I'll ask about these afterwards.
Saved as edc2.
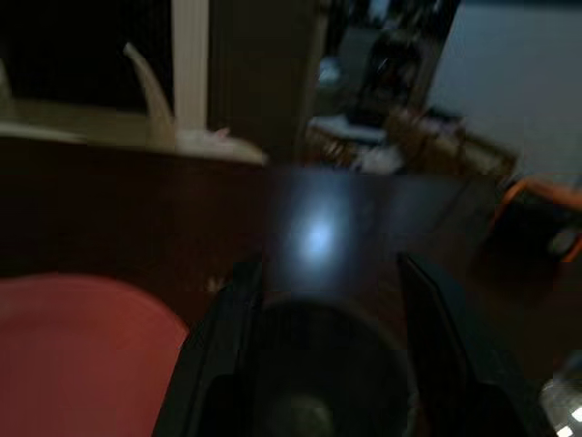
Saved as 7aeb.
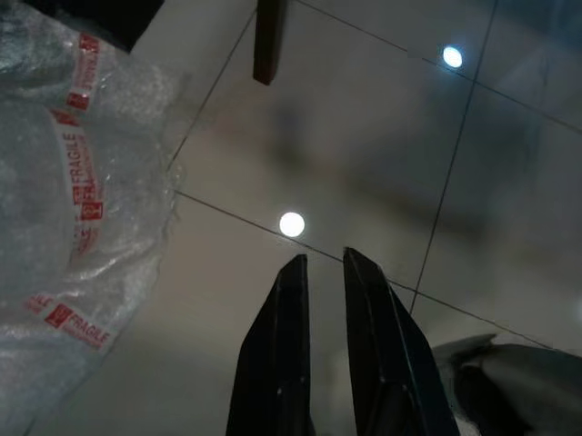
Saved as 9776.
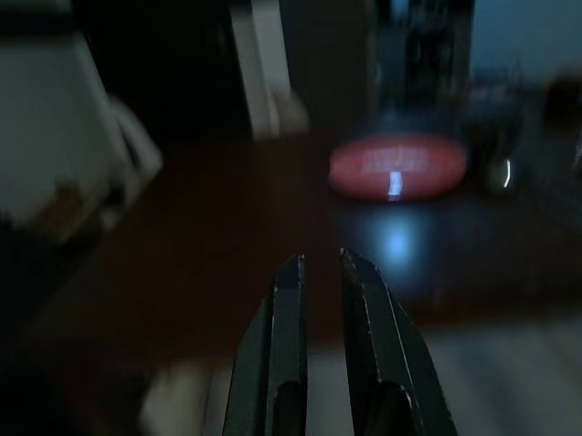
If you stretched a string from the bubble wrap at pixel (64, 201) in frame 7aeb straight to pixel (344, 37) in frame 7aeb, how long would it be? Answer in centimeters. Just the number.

70.9

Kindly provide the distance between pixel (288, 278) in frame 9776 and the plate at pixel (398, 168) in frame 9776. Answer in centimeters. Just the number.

50.8

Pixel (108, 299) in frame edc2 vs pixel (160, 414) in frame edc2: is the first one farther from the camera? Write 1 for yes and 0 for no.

1

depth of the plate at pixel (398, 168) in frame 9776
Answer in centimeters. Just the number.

56.4

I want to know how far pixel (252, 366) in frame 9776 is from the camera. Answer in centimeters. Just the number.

6.9

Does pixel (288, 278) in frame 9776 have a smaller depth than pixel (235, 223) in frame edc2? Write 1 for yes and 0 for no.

1

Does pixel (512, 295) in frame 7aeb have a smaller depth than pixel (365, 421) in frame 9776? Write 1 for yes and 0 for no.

0

